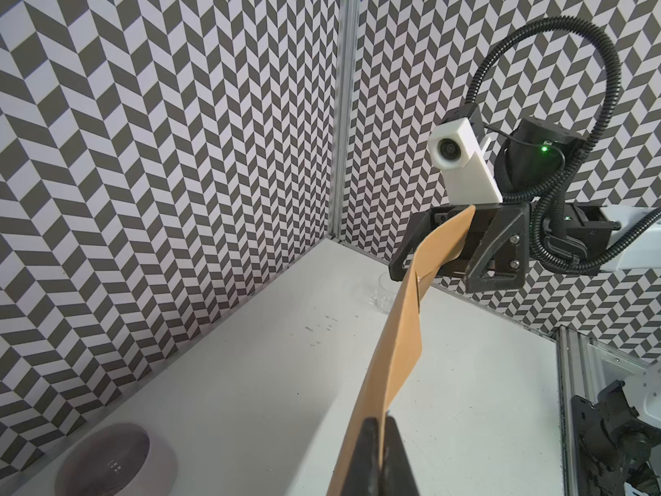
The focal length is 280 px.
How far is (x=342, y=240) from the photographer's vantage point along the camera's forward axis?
913mm

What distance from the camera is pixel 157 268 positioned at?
51.5 centimetres

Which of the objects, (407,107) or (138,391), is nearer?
(138,391)

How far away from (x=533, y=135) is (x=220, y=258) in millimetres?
574

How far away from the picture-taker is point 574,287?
1.915ft

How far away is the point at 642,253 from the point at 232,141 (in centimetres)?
59.8

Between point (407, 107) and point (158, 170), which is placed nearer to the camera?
point (158, 170)

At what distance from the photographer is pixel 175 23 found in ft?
1.32

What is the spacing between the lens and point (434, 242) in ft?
0.63

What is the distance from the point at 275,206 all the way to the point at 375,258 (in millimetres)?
334

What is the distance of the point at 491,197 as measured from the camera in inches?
9.59

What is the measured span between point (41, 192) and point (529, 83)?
2.506ft

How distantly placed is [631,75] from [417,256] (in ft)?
1.88

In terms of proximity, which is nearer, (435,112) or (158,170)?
(158,170)

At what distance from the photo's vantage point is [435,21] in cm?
55.4

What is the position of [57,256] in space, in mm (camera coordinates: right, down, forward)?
(-347, 11, 396)

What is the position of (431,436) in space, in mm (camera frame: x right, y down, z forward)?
(171, 301, 443)

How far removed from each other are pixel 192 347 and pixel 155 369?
0.257ft

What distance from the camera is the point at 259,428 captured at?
45.9 centimetres

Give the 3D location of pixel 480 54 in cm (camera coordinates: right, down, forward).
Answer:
(29.4, -35.4, 53.2)

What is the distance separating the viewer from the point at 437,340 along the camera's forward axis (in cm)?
59.1

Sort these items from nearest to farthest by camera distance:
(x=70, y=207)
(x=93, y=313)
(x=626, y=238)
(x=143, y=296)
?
(x=626, y=238) < (x=70, y=207) < (x=93, y=313) < (x=143, y=296)

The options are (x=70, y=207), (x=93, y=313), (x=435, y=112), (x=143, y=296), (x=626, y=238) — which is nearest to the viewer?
(x=626, y=238)
